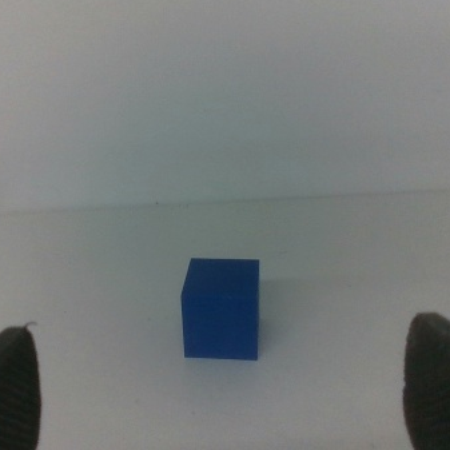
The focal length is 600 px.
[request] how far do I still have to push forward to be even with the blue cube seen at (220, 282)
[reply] ~26.2 centimetres
